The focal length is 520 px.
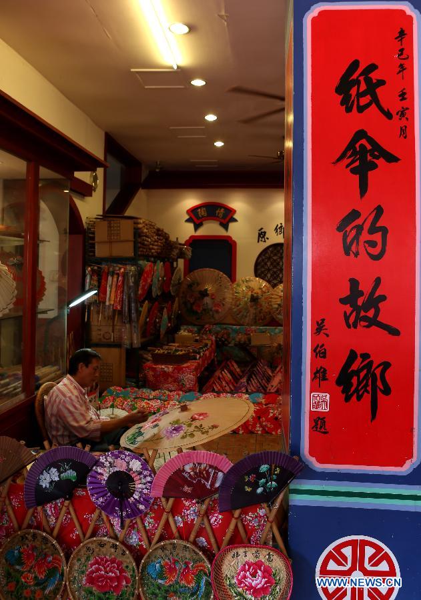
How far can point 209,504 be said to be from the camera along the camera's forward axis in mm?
2221

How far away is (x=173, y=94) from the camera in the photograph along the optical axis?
5848mm

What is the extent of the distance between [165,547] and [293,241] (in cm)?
140

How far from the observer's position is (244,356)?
9.26 m

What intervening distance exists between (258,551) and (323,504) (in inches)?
13.4

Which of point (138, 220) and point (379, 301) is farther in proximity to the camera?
point (138, 220)

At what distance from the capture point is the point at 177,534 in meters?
2.20

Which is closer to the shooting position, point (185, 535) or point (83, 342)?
point (185, 535)

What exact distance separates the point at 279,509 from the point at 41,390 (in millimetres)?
2009

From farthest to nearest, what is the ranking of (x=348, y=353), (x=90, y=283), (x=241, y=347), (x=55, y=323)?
(x=241, y=347)
(x=90, y=283)
(x=55, y=323)
(x=348, y=353)

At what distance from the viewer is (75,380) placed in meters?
3.62

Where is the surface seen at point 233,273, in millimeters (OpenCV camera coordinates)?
(450, -521, 9992)

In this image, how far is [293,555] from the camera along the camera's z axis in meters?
2.22

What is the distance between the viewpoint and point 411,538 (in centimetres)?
219

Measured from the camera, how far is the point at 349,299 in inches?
86.4

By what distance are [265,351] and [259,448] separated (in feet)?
13.4

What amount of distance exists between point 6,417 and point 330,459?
2.21 metres

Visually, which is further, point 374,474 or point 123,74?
point 123,74

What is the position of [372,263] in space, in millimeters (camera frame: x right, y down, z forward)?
(685, -156, 2191)

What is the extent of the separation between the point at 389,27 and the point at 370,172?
620 mm

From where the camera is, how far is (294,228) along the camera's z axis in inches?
87.2

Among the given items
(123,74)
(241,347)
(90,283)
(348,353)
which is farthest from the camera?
(241,347)

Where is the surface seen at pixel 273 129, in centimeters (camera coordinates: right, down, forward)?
(86, -233, 707)
